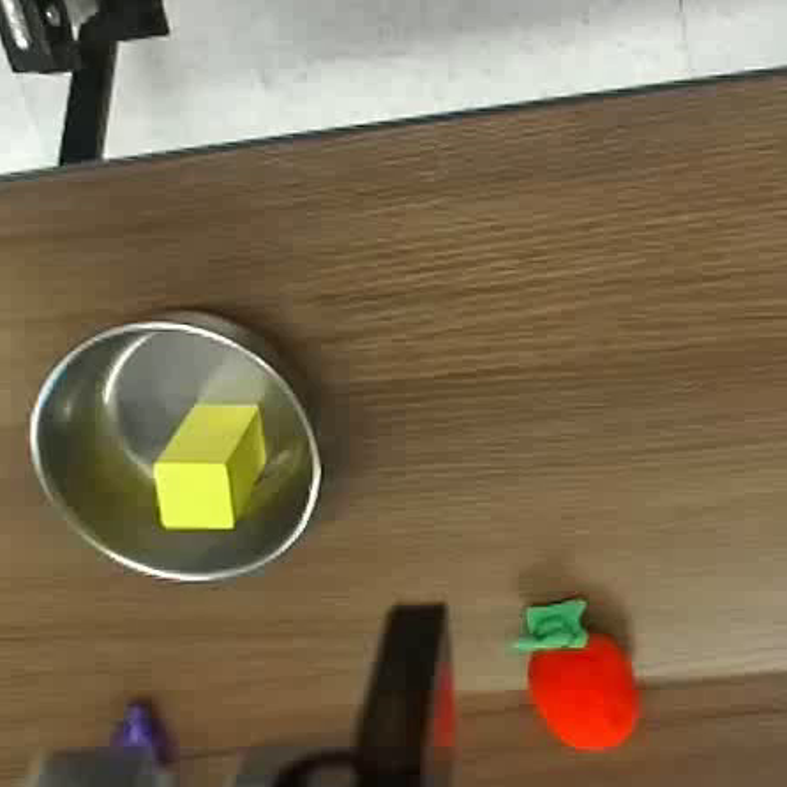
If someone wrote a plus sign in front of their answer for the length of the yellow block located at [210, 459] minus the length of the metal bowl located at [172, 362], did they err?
yes

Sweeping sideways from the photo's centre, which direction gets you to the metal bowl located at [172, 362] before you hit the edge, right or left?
left

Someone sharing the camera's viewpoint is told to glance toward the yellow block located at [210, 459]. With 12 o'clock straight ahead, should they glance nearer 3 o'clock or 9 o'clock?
9 o'clock

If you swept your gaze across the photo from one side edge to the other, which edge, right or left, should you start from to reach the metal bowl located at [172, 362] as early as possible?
left

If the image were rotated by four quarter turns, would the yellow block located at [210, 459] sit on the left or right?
left

